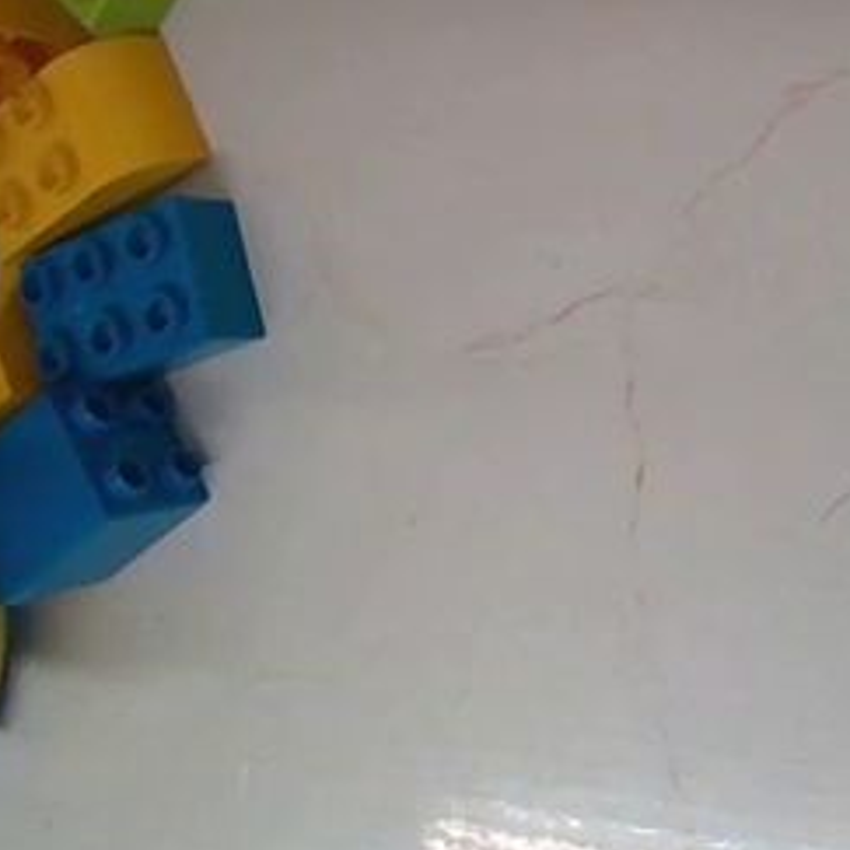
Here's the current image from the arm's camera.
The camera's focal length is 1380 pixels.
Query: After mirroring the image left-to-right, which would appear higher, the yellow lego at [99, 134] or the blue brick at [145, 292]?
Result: The yellow lego
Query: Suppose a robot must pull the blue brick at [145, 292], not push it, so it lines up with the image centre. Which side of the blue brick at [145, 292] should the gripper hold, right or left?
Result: Right
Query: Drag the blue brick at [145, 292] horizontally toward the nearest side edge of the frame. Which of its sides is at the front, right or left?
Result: Left
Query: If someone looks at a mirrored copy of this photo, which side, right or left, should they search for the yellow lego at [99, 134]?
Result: Right
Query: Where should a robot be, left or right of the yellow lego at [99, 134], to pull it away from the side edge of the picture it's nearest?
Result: Right
